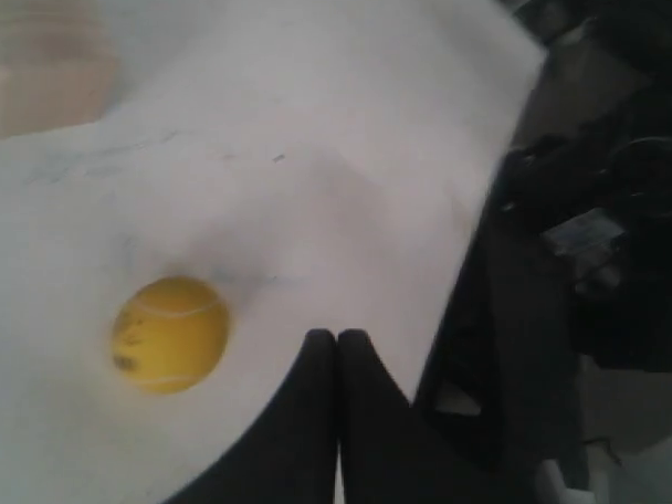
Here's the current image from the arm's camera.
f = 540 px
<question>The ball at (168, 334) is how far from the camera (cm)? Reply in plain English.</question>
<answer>The estimated depth of the ball at (168, 334) from the camera is 26.8cm.</answer>
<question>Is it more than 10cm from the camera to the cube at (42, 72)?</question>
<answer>Yes.</answer>
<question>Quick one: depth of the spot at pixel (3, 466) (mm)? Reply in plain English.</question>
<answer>The spot at pixel (3, 466) is at a depth of 253mm.</answer>
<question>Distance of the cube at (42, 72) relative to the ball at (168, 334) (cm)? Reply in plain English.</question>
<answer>The ball at (168, 334) and the cube at (42, 72) are 15.3cm apart.</answer>
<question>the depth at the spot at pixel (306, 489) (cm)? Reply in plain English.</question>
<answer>Seen from the camera, the spot at pixel (306, 489) lies at a depth of 6.5cm.</answer>
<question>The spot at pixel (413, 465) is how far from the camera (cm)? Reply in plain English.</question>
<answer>The depth of the spot at pixel (413, 465) is 6.9cm.</answer>
